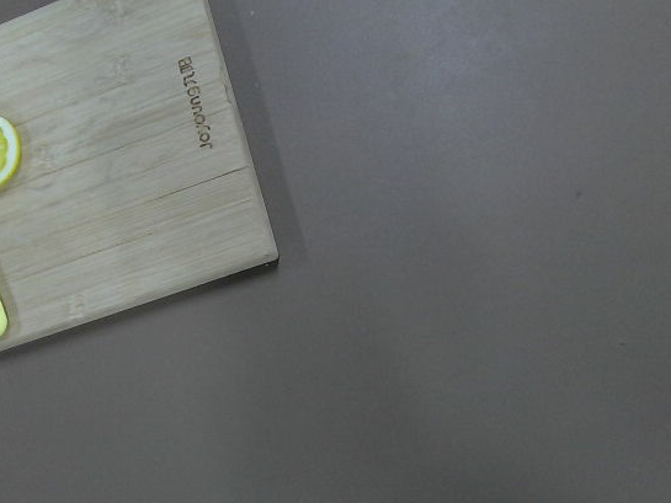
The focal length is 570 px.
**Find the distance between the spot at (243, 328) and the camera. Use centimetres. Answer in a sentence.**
Relative to the camera, the spot at (243, 328) sits at a depth of 39.0 cm.

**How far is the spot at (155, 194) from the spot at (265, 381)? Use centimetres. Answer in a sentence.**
The distance from the spot at (155, 194) to the spot at (265, 381) is 14.9 cm.

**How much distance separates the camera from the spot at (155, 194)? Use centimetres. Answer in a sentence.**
Looking through the camera, the spot at (155, 194) is about 39.7 cm away.

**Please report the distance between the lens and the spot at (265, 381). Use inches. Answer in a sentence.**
Seen from the camera, the spot at (265, 381) lies at a depth of 15.1 in.

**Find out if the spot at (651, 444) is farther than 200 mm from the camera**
yes

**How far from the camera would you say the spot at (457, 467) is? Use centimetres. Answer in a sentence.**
The depth of the spot at (457, 467) is 35.3 cm.

